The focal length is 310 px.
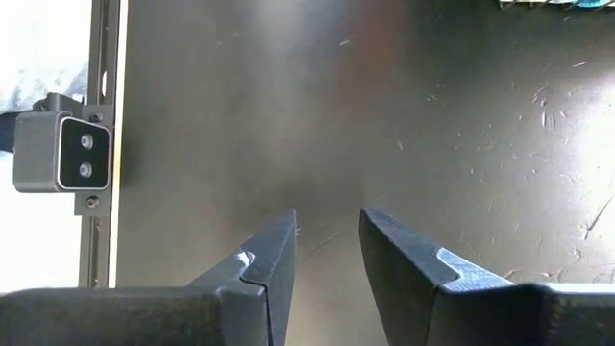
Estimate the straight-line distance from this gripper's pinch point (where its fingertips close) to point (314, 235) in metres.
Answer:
0.123

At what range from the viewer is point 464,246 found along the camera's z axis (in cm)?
23.3

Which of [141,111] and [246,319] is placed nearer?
[246,319]

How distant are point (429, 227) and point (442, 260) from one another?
0.581ft

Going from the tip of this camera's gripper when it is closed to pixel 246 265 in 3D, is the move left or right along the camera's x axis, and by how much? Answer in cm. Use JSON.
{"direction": "left", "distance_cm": 2.3}

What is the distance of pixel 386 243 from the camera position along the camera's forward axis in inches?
3.24

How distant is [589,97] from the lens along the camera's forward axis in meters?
0.244

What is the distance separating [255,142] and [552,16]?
255 mm

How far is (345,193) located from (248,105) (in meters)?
0.097

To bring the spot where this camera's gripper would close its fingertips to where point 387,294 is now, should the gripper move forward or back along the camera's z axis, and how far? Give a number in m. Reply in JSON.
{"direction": "back", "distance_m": 0.026}

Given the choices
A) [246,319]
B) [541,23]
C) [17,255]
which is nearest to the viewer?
[246,319]

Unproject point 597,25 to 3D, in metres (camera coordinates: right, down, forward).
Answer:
(0.233, -0.117, 0.248)

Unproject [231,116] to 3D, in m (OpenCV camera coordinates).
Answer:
(-0.054, -0.041, 0.231)

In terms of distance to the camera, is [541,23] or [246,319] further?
[541,23]

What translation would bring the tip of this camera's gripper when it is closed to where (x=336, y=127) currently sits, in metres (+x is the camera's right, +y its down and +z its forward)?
(0.013, -0.052, 0.125)

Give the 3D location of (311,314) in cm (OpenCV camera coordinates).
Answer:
(0.5, 10.3, 22.6)

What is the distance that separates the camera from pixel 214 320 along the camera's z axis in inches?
1.36

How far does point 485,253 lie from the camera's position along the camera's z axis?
9.20 inches

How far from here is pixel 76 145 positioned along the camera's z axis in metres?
0.186

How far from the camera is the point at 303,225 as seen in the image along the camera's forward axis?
0.752 ft

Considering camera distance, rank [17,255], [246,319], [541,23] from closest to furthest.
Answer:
1. [246,319]
2. [17,255]
3. [541,23]

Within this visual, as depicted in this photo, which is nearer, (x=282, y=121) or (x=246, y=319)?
(x=246, y=319)

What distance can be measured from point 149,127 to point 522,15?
0.301 m

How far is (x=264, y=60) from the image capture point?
0.771ft

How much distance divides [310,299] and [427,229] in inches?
3.93

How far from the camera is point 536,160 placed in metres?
0.239

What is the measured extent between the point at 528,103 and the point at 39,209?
1.223ft
